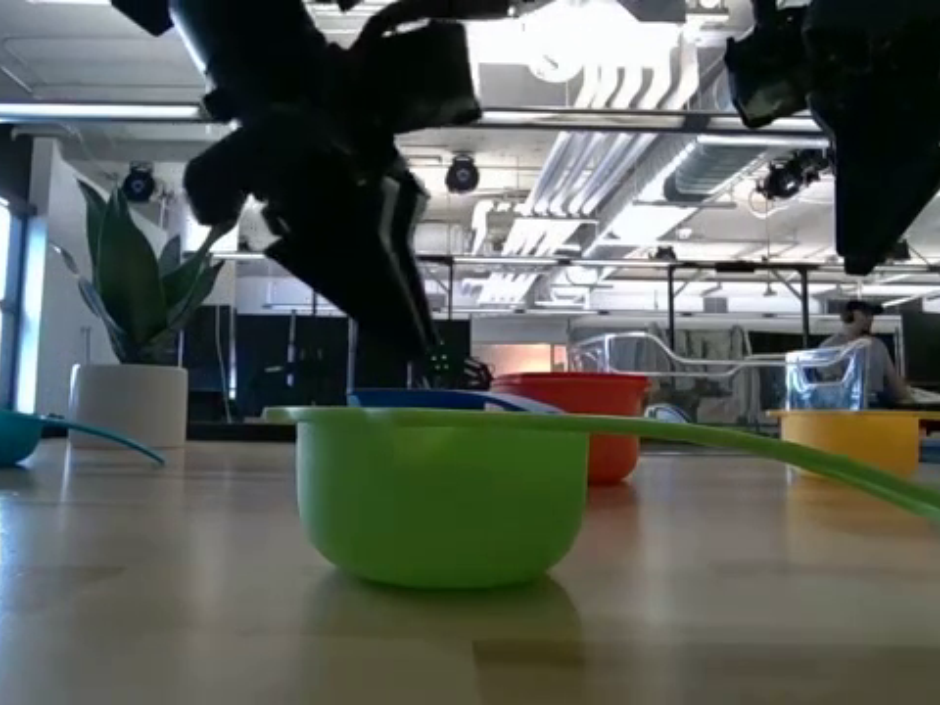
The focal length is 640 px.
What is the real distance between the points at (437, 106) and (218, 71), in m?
0.098
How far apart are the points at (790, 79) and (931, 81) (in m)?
0.081
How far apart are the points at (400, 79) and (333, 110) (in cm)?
3.0
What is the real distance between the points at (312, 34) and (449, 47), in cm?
6.1
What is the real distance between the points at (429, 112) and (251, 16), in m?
0.085
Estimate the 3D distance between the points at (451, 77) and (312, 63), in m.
0.060
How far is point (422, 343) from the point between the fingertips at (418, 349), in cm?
1.2
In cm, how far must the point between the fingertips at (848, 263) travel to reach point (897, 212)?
4.1
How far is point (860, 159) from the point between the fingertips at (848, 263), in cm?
5.3
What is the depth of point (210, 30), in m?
0.275
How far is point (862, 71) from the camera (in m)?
0.291
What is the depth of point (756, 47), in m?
0.333
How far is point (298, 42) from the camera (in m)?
0.270
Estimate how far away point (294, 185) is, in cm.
24.6
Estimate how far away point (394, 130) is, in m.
0.307
